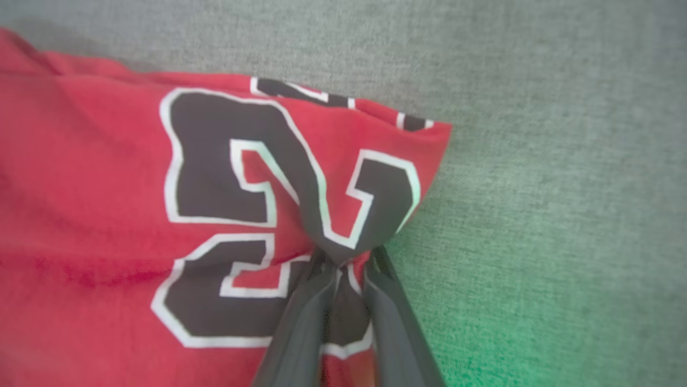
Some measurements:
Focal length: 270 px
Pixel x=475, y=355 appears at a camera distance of 8.2 centimetres.
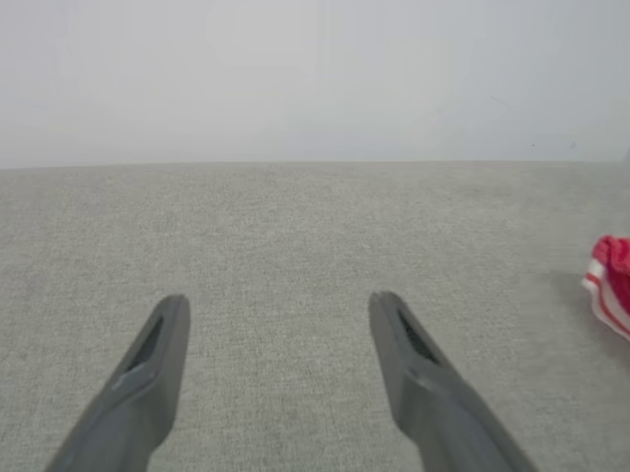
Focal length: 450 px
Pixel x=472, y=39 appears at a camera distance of 56.6 centimetres.
